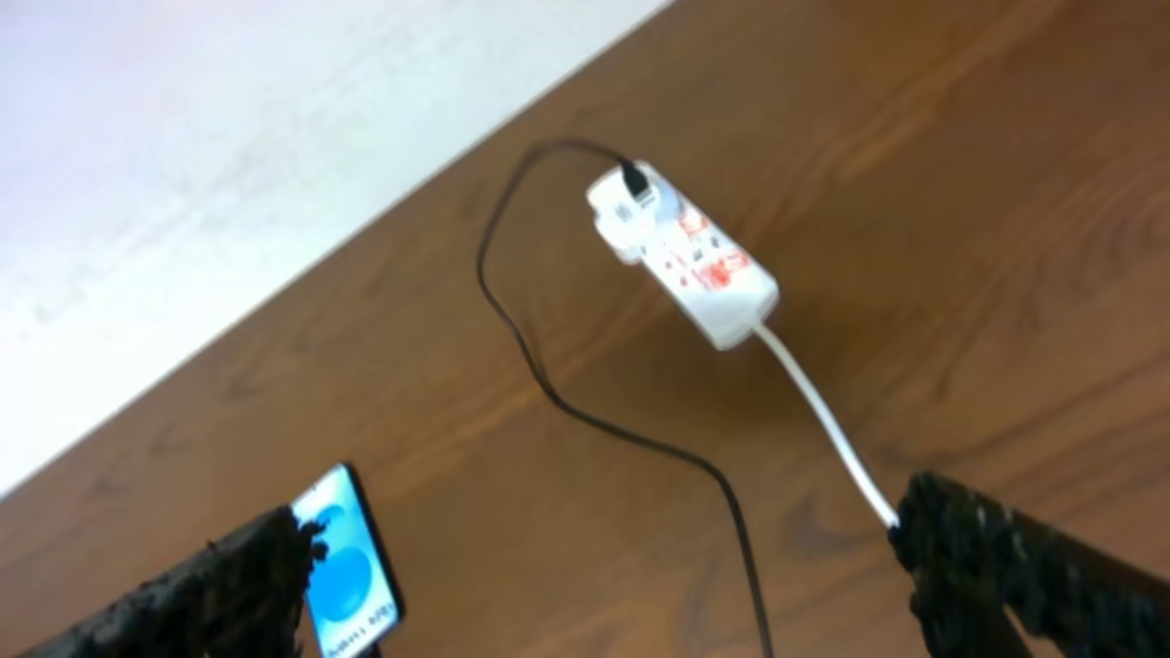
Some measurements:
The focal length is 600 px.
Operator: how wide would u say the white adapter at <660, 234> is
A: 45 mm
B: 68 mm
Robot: B
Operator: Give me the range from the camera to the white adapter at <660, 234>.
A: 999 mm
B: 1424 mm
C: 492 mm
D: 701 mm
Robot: C
